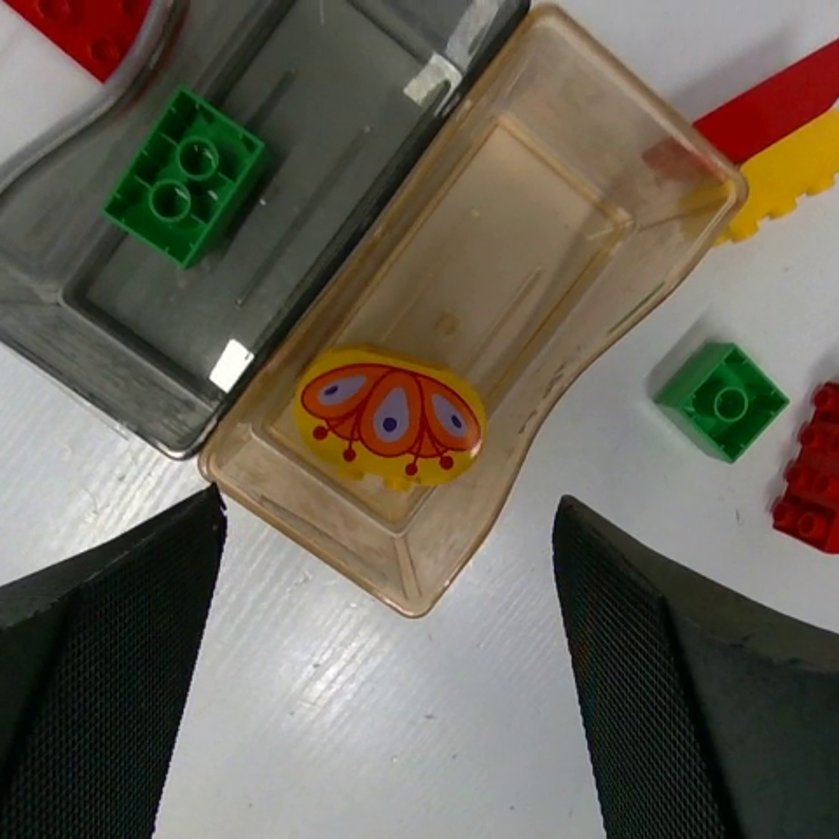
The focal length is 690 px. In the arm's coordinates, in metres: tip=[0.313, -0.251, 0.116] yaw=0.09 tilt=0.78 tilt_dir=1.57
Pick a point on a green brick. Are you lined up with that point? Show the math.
Green brick: at (187, 177)
Going straight down, the gripper lands at: (376, 453)
Gap right in the image ≈ -0.060 m
Gap up in the image ≈ 0.088 m
Image right, in the arm's axes = (cos(yaw), sin(yaw)) = (cos(0.09), sin(0.09)) = (0.996, 0.090)
Image up, in the arm's axes = (-sin(yaw), cos(yaw)) = (-0.090, 0.996)
Move = gap right × image right + gap up × image up = -0.060 × (0.996, 0.090) + 0.088 × (-0.090, 0.996) = (-0.068, 0.082) m
Target = tip + move = (0.313, -0.251) + (-0.068, 0.082) = (0.245, -0.169) m
Distance to move = √((-0.068)² + 0.082²) = 0.107 m
Lined up (within 0.02 m)? 0.107 ≥ 0.02, so no
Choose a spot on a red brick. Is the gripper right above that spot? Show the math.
Red brick: at (83, 28)
Going straight down, the gripper lands at: (376, 453)
Gap right in the image ≈ -0.089 m
Gap up in the image ≈ 0.129 m
Image right, in the arm's axes = (cos(yaw), sin(yaw)) = (cos(0.09), sin(0.09)) = (0.996, 0.090)
Image up, in the arm's axes = (-sin(yaw), cos(yaw)) = (-0.090, 0.996)
Move = gap right × image right + gap up × image up = -0.089 × (0.996, 0.090) + 0.129 × (-0.090, 0.996) = (-0.100, 0.120) m
Target = tip + move = (0.313, -0.251) + (-0.100, 0.120) = (0.213, -0.131) m
Distance to move = √((-0.100)² + 0.120²) = 0.156 m
Lined up (within 0.02 m)? 0.156 ≥ 0.02, so no
